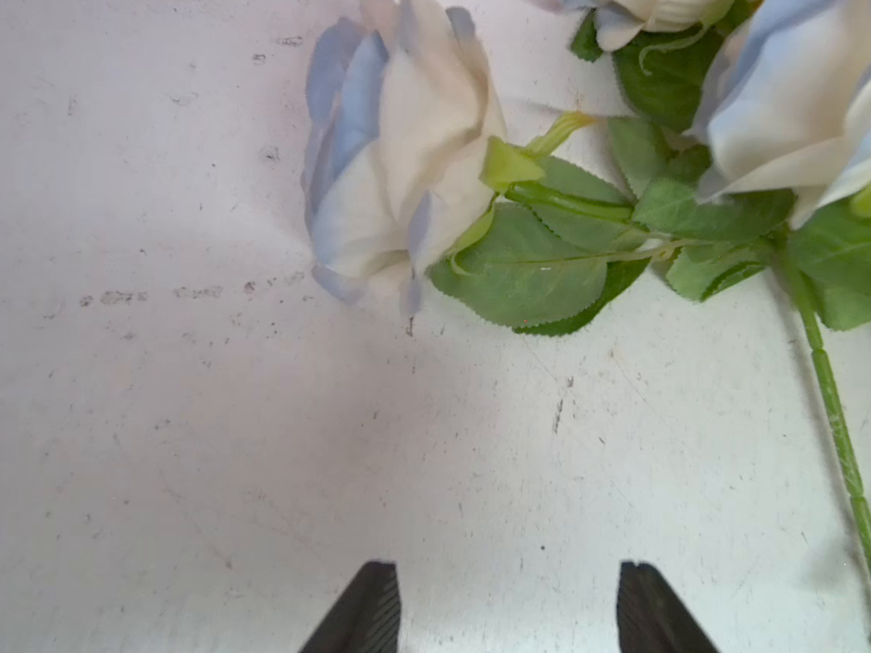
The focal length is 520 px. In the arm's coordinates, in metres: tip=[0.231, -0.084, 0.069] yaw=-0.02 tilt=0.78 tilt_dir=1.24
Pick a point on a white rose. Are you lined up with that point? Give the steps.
White rose: pixel (401, 96)
Going straight down, the gripper lands at: (444, 541)
Error right in the image ~ -0.023 m
Error up in the image ~ 0.092 m
Image right, in the arm's axes = (cos(yaw), sin(yaw)) = (cos(-0.02), sin(-0.02)) = (1.000, -0.020)
Image up, in the arm's axes = (-sin(yaw), cos(yaw)) = (0.020, 1.000)
Move = error right * image right + error up * image up = -0.023 * (1.000, -0.020) + 0.092 * (0.020, 1.000) = (-0.021, 0.092) m
Goal = tip + move = (0.231, -0.084) + (-0.021, 0.092) = (0.210, 0.008) m
Distance to move = sqrt((-0.021)**2 + 0.092**2) = 0.094 m
Lined up (within 0.02 m)? 0.094 >= 0.02, so no
